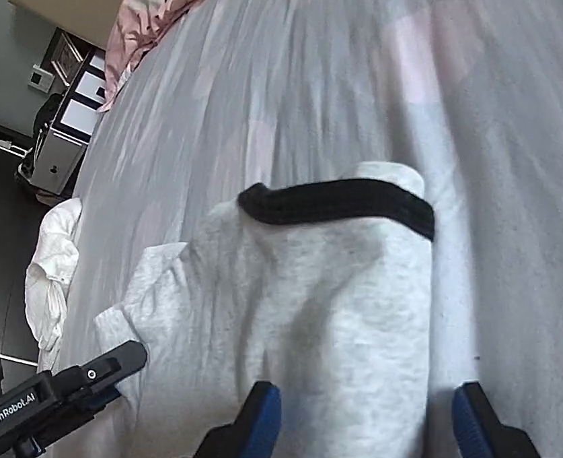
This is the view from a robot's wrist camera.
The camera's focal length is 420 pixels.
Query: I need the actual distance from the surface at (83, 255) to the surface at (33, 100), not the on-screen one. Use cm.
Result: 142.0 cm
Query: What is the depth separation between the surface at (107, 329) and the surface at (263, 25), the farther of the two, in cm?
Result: 9.7 cm
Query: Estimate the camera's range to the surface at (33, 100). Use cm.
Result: 157.6 cm
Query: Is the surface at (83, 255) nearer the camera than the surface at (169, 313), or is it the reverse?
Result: the surface at (169, 313)
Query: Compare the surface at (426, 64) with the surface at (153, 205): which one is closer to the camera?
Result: the surface at (426, 64)
